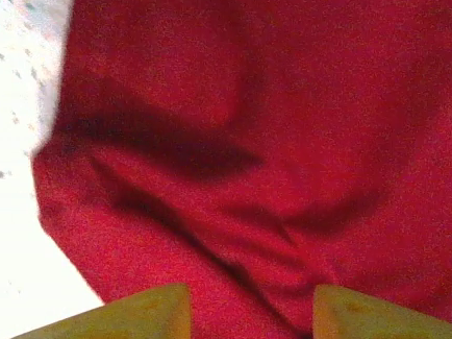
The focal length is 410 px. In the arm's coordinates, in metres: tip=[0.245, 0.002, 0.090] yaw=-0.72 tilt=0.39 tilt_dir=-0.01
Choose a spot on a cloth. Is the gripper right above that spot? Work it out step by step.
Cloth: at (310, 97)
Where the gripper would land: (196, 203)
Error right in the picture ≈ 0.049 m
Error up in the picture ≈ 0.041 m
Picture right, in the arm's axes = (cos(yaw), sin(yaw)) = (cos(-0.72), sin(-0.72)) = (0.752, -0.659)
Picture up, in the arm's axes = (-sin(yaw), cos(yaw)) = (0.659, 0.752)
Move = error right × picture right + error up × picture up = 0.049 × (0.752, -0.659) + 0.041 × (0.659, 0.752) = (0.064, -0.001) m
Goal = tip + move = (0.245, 0.002) + (0.064, -0.001) = (0.309, 0.001) m
Length of the move = √(0.064² + (-0.001)²) = 0.064 m
Lined up (within 0.02 m)? 0.064 ≥ 0.02, so no
